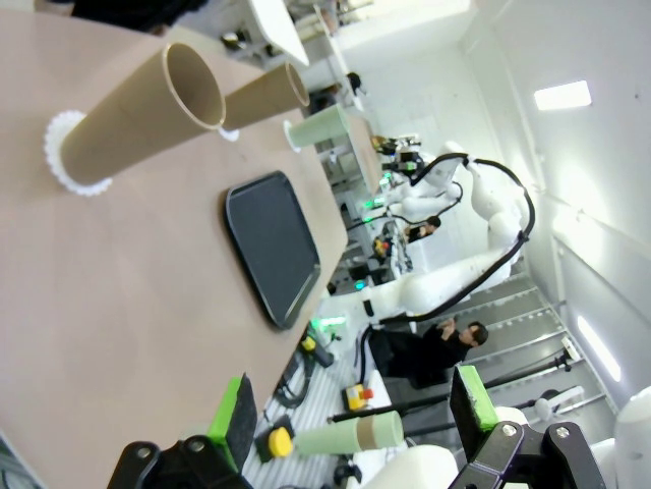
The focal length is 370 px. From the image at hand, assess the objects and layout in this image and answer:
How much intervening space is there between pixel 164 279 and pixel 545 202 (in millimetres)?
4184

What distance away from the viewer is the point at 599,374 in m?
2.747

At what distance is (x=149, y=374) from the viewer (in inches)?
13.39

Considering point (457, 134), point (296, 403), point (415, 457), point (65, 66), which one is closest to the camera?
point (65, 66)

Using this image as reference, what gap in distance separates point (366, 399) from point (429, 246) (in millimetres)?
1755

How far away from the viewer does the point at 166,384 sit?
359 mm

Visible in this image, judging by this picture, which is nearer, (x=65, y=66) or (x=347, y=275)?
(x=65, y=66)

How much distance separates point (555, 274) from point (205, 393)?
429.9cm

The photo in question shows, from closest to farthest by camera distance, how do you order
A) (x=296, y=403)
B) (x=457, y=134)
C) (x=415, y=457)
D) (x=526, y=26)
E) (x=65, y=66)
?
1. (x=65, y=66)
2. (x=415, y=457)
3. (x=296, y=403)
4. (x=526, y=26)
5. (x=457, y=134)

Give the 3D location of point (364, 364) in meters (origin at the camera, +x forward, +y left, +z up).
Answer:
(1.327, -0.148, -0.421)

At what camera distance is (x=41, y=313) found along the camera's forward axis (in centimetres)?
24.3

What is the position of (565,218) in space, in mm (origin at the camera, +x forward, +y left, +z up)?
(3165, -2401, 315)

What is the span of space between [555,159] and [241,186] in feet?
11.639

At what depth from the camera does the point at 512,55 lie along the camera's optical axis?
3155mm

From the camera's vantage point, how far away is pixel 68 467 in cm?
21.2

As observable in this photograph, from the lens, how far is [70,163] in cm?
29.1

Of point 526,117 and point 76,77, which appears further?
point 526,117

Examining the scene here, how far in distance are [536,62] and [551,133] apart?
70.8 centimetres

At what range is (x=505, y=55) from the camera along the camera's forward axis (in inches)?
128.05

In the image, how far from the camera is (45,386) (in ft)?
0.733

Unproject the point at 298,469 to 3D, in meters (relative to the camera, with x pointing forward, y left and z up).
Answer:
(0.798, 0.064, -0.534)

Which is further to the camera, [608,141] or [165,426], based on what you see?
[608,141]

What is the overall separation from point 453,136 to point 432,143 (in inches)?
12.34
